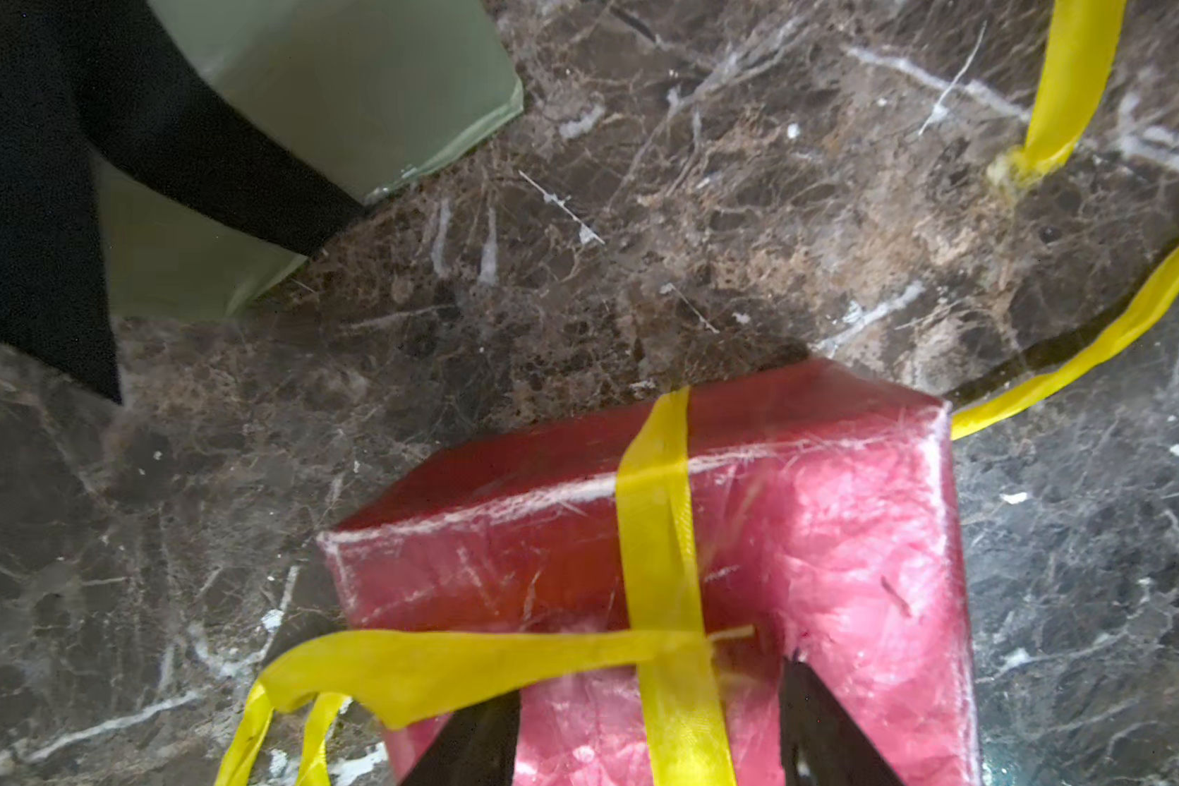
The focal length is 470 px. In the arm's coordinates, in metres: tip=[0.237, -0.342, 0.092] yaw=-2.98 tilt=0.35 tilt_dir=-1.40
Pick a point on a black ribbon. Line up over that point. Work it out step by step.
Black ribbon: at (85, 75)
Spot straight below the gripper: (646, 684)
Gap right in the picture ≈ -0.102 m
Gap up in the picture ≈ 0.111 m
Picture right, in the arm's axes = (cos(yaw), sin(yaw)) = (cos(-2.98), sin(-2.98)) = (-0.987, -0.161)
Picture up, in the arm's axes = (-sin(yaw), cos(yaw)) = (0.161, -0.987)
Move = gap right × picture right + gap up × picture up = -0.102 × (-0.987, -0.161) + 0.111 × (0.161, -0.987) = (0.119, -0.093) m
Target = tip + move = (0.237, -0.342) + (0.119, -0.093) = (0.356, -0.435) m
Distance to move = √(0.119² + (-0.093)²) = 0.151 m
Lined up before moving (within 0.02 m)? 0.151 ≥ 0.02, so no
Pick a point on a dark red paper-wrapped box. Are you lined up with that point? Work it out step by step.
Dark red paper-wrapped box: at (485, 548)
Spot straight below the gripper: (646, 684)
Gap right in the picture ≈ -0.032 m
Gap up in the picture ≈ 0.027 m
Picture right, in the arm's axes = (cos(yaw), sin(yaw)) = (cos(-2.98), sin(-2.98)) = (-0.987, -0.161)
Picture up, in the arm's axes = (-sin(yaw), cos(yaw)) = (0.161, -0.987)
Move = gap right × picture right + gap up × picture up = -0.032 × (-0.987, -0.161) + 0.027 × (0.161, -0.987) = (0.036, -0.021) m
Target = tip + move = (0.237, -0.342) + (0.036, -0.021) = (0.273, -0.363) m
Distance to move = √(0.036² + (-0.021)²) = 0.042 m
Lined up (within 0.02 m)? 0.042 ≥ 0.02, so no
